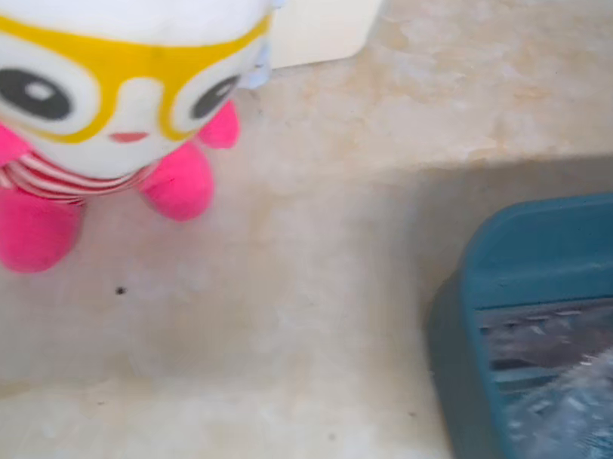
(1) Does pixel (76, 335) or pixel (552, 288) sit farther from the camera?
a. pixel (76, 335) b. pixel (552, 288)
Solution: b. pixel (552, 288)
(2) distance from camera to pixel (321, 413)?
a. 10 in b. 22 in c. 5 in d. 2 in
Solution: a. 10 in
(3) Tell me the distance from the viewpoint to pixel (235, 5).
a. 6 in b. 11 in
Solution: a. 6 in
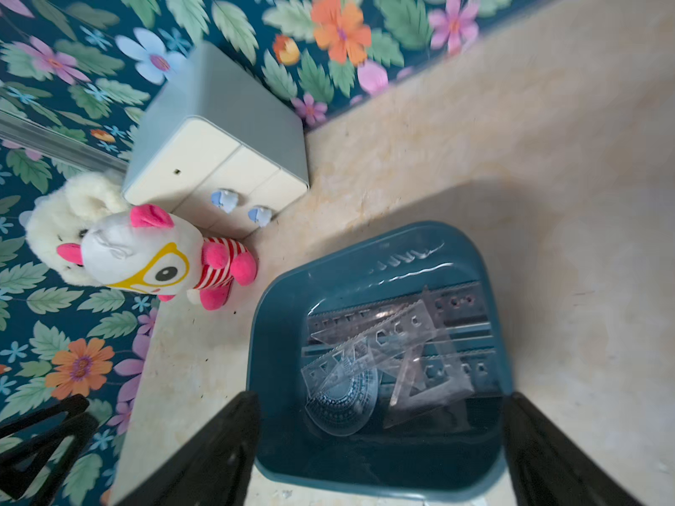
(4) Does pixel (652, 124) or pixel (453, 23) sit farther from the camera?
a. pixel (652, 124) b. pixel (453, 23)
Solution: b. pixel (453, 23)
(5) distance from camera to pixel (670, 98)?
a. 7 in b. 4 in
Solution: a. 7 in
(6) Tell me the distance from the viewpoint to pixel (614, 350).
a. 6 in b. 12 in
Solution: a. 6 in
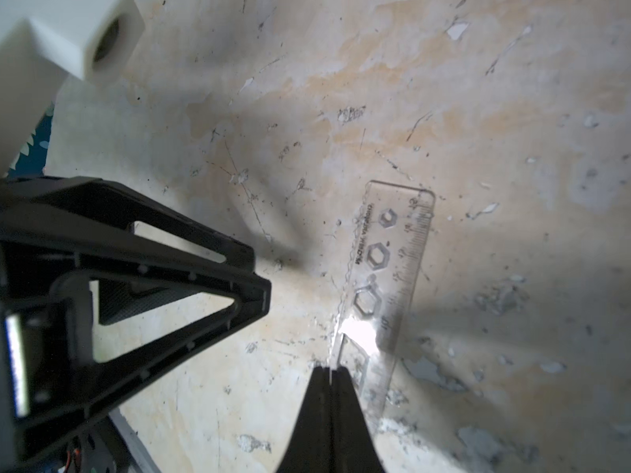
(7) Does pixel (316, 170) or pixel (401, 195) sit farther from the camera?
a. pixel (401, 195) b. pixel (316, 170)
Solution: b. pixel (316, 170)
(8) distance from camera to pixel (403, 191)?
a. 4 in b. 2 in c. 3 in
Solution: a. 4 in
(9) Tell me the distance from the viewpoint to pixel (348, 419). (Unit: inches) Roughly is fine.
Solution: 3 in
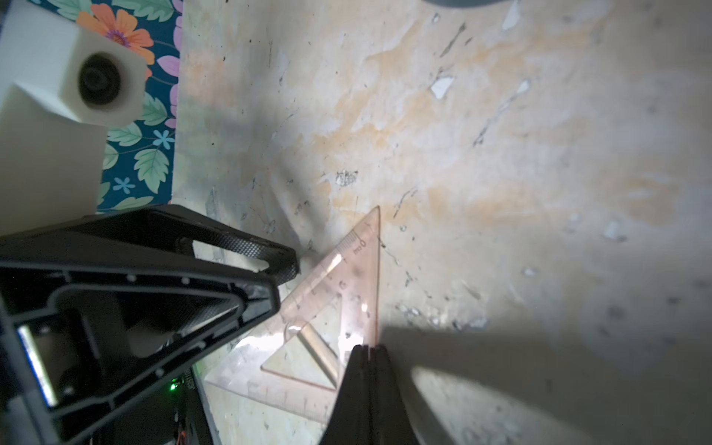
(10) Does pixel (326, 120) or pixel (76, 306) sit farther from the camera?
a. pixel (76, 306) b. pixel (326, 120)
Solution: b. pixel (326, 120)
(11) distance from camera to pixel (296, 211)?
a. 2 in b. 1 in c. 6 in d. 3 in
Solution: c. 6 in
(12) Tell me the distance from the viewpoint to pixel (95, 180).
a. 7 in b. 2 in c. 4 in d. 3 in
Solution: c. 4 in
